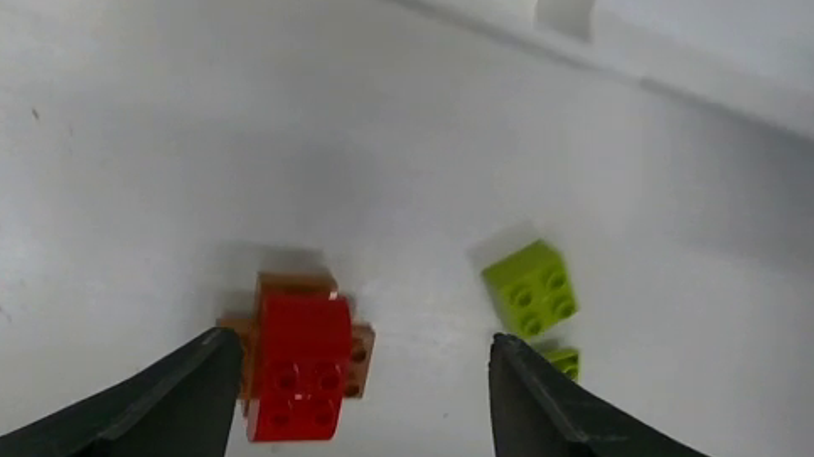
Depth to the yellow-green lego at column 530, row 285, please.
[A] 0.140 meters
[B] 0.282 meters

B

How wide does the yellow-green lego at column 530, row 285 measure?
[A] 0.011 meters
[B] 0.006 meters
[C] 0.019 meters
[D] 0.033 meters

D

